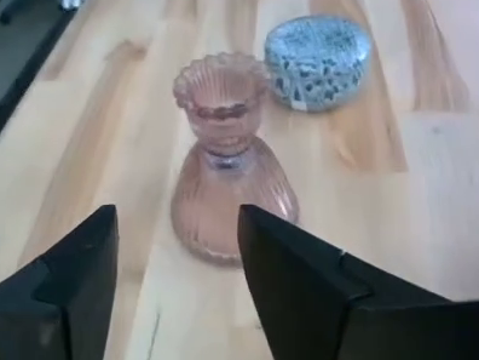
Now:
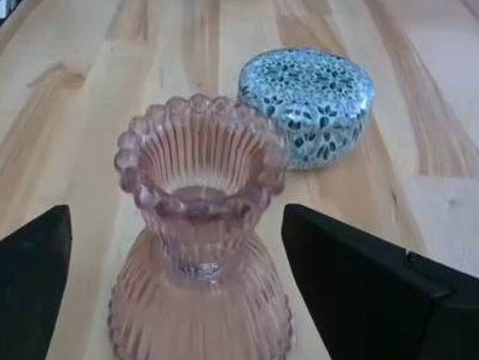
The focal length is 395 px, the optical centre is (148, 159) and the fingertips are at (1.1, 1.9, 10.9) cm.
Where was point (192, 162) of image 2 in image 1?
[220, 92]
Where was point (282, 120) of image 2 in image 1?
[295, 71]
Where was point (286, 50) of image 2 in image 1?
[306, 17]
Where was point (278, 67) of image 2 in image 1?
[296, 31]
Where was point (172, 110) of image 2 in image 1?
[207, 63]
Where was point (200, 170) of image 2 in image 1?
[225, 97]
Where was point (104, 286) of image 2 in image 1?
[166, 199]
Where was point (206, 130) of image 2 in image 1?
[227, 74]
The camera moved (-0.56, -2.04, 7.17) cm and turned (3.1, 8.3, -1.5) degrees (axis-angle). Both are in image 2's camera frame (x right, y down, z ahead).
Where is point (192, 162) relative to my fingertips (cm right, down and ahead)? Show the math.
Match in image 1: (220, 92)
Lens distortion: small
Corrected for the turn = (220, 92) rotated by (-3.1, -8.3, 1.5) degrees = (163, 116)
Shift in y = 116 - 162 = -46 px
Pixels from centre = 116 - 159 = -43 px
Depth = (focal length × move down - pixels from centre × move ahead) / shift = (395 × (-2.04) - (-43) × 7.17) / (-46) = (-805.8 - (-308.31)) / (-46) = -497.49 / (-46) = 10.8 cm
Right of the camera = (x - centre x) × depth / focal length = (192 - 148) × 10.8 / 395 = 1.2 cm
Down from the camera = (y - centre y) × depth / focal length = (162 - 159) × 10.8 / 395 = 0.1 cm
From the fingertips = (right, down, depth) - fingertips = (1.2, 0.1, 10.8) - (1.1, 1.9, 10.9) = (0.1, -1.8, -0.1) cm
Is that point where the fingertips would close? maybe
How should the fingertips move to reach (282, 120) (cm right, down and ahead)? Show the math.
Match in image 1: (295, 71)
Lens distortion: small
Corrected for the turn = (295, 71) rotated by (-3.1, -8.3, 1.5) degrees = (233, 99)
Shift in x = 233 - 282 = -49 px
Pixels from centre = 233 - 148 = 85 px
Depth = (focal length × move right - pixels from centre × move ahead) / shift = (395 × (-0.56) - 85 × 7.17) / (-49) = (-221.2 - 609.45) / (-49) = -830.65 / (-49) = 17.0 cm
Right of the camera = (x - centre x) × depth / focal length = (282 - 148) × 17.0 / 395 = 5.8 cm
Down from the camera = (y - centre y) × depth / focal length = (120 - 159) × 17.0 / 395 = -1.7 cm
From the fingertips = (right, down, depth) - fingertips = (5.8, -1.7, 17.0) - (1.1, 1.9, 10.9) = (4.7, -3.6, 6.1) cm
Is that point where the fingertips would close? no
